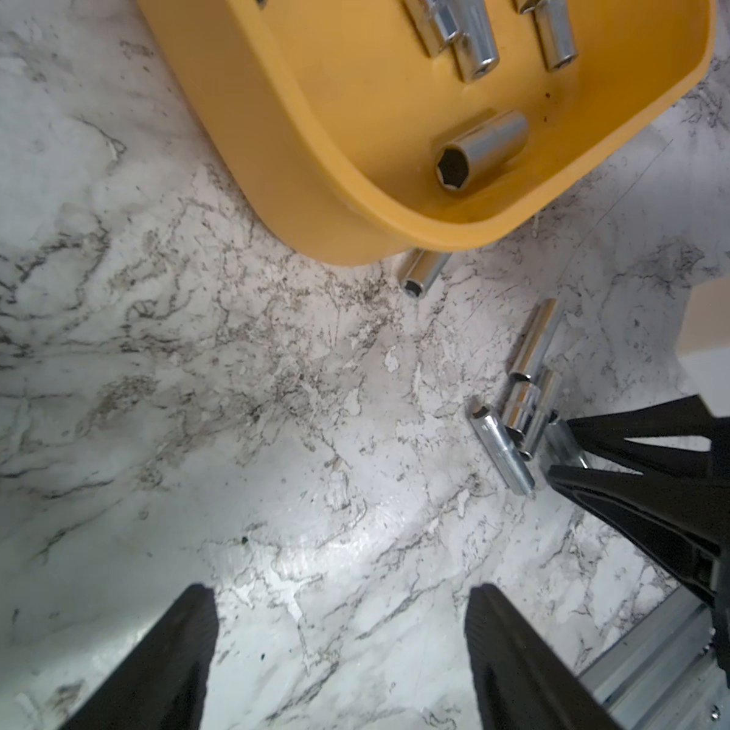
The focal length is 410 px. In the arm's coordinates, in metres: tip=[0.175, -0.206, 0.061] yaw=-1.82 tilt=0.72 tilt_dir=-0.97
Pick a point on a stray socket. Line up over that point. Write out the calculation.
Stray socket: pixel (423, 279)
Going straight down, the gripper lands at: (257, 536)
Error right in the image ~ 0.065 m
Error up in the image ~ 0.089 m
Image right, in the arm's axes = (cos(yaw), sin(yaw)) = (cos(-1.82), sin(-1.82)) = (-0.247, -0.969)
Image up, in the arm's axes = (-sin(yaw), cos(yaw)) = (0.969, -0.247)
Move = error right * image right + error up * image up = 0.065 * (-0.247, -0.969) + 0.089 * (0.969, -0.247) = (0.070, -0.085) m
Target = tip + move = (0.175, -0.206) + (0.070, -0.085) = (0.245, -0.291) m
Distance to move = sqrt(0.070**2 + (-0.085)**2) = 0.110 m
Lined up already (within 0.02 m)? 0.110 >= 0.02, so no
